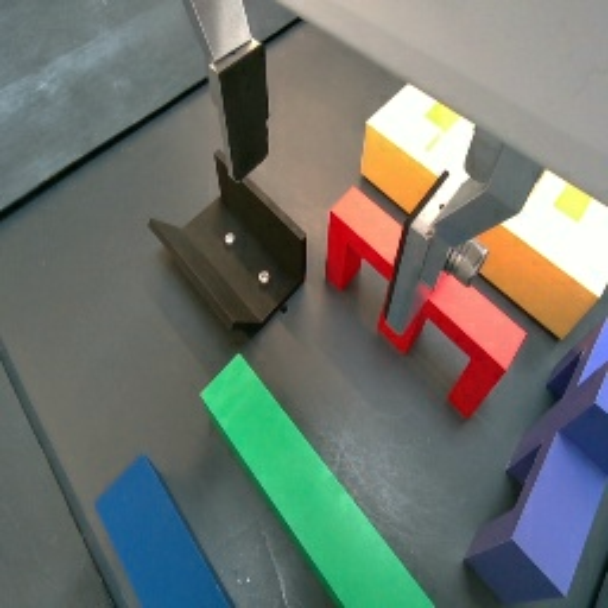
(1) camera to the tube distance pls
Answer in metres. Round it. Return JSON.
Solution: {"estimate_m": null}
(2) The point at (179,575) to the fixture located at (233,257), how far? Answer in metres. Round it. Return JSON.
Solution: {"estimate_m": 0.21}
